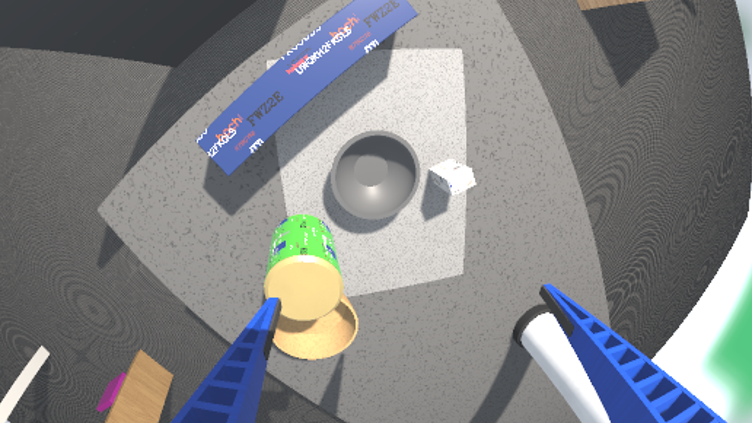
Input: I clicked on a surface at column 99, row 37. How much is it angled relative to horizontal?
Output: 90°.
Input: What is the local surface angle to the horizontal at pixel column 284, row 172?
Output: 2°.
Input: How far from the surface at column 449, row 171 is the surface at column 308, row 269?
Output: 0.19 m.
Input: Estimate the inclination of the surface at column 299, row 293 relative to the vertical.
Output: 90°.
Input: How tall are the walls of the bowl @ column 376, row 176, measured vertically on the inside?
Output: 0.03 m.
